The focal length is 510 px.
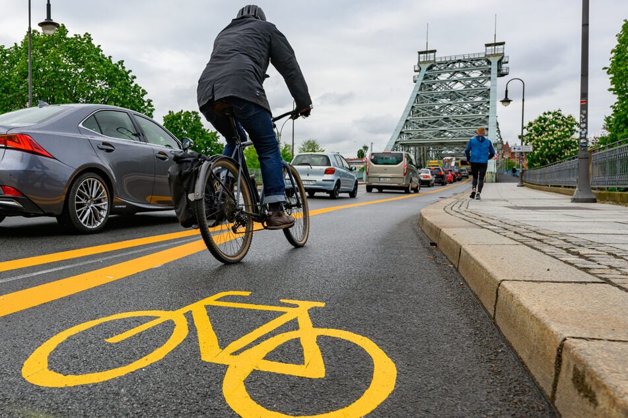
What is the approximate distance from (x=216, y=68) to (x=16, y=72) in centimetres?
3647

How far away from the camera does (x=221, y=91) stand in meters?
3.66

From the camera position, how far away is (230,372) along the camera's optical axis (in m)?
1.83

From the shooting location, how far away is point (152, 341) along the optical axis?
2143 mm

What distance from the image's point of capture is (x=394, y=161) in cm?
2288

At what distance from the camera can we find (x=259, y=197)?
14.0 feet

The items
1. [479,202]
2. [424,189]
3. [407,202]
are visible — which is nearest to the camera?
[479,202]

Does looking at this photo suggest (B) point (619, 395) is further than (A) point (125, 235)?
No

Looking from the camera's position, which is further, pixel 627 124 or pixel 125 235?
pixel 627 124

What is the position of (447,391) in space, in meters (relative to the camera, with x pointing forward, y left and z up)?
(1.73, -0.46, -0.62)

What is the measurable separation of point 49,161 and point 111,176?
78 centimetres

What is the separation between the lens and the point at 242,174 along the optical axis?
4.11 m

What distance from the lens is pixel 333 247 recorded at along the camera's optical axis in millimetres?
5016

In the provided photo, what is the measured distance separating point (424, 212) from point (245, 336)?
6.11 m

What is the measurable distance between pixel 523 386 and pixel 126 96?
3856 cm

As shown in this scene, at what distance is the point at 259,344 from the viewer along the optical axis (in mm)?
2111

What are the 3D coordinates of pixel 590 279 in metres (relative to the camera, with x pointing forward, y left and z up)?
(2.62, -1.43, -0.36)

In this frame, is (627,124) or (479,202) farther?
(627,124)

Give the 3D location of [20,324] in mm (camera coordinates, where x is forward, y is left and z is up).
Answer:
(2342, 1357, -535)

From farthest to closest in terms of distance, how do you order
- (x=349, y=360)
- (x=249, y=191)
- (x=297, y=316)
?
(x=249, y=191)
(x=297, y=316)
(x=349, y=360)

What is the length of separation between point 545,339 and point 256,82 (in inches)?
108

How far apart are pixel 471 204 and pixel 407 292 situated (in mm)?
8431

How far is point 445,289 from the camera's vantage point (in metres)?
3.22
